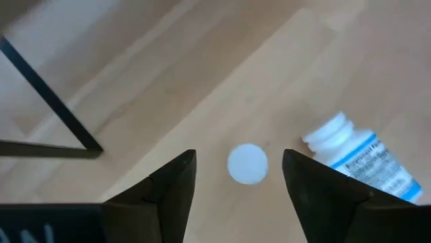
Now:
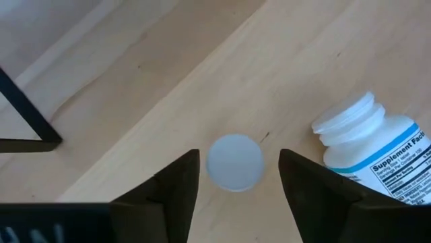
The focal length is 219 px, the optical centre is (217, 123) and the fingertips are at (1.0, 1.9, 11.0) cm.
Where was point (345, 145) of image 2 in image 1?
[326, 150]
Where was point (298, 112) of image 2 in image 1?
[291, 126]
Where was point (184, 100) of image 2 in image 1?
[203, 118]
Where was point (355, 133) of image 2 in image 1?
[333, 141]
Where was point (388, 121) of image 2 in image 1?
[355, 132]
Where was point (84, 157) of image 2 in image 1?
[121, 164]
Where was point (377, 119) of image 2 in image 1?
[348, 131]
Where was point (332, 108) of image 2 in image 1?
[315, 123]
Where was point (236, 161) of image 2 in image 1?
[249, 162]
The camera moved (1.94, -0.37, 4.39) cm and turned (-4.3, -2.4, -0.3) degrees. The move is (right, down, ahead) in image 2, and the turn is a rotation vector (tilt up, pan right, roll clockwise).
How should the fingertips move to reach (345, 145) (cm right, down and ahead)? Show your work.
In image 1: (326, 150)
Lens distortion: small
Without the rotation = (326, 150) rotated by (4.3, 2.4, 0.3) degrees = (337, 134)
Parallax in y = 134 − 145 = -11 px
Pixels from centre = 134 − 123 = 11 px
Depth = (focal length × move down − pixels from centre × move ahead) ÷ parallax = (219 × (-0.37) − 11 × 4.39) ÷ (-11) = (-81.03 − 48.29) ÷ (-11) = -129.32 ÷ (-11) = 11.8 cm
Right of the camera = (x − centre x) × depth ÷ focal length = (345 − 217) × 11.8 ÷ 219 = 6.9 cm
Down from the camera = (y − centre y) × depth ÷ focal length = (145 − 123) × 11.8 ÷ 219 = 1.2 cm
Offset = (right, down, depth) − fingertips = (6.9, 1.2, 11.8) − (1.0, 1.9, 11.0) = (5.9, -0.7, 0.8) cm
Would the fingertips close on that exact spot? no
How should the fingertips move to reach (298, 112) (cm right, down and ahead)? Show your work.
In image 1: (291, 126)
Lens distortion: small
Without the rotation = (291, 126) rotated by (4.3, 2.4, 0.3) degrees = (302, 110)
Parallax in x = 302 − 298 = 4 px, too small to triangulate
Depth by eye ≈ 15.8 cm
Right of the camera = (x − centre x) × depth ÷ focal length = (298 − 217) × 15.8 ÷ 219 = 5.8 cm
Down from the camera = (y − centre y) × depth ÷ focal length = (112 − 123) × 15.8 ÷ 219 = -0.8 cm
Offset = (right, down, depth) − fingertips = (5.8, -0.8, 15.8) − (1.0, 1.9, 11.0) = (4.8, -2.7, 4.8) cm
Would the fingertips close on that exact spot? no
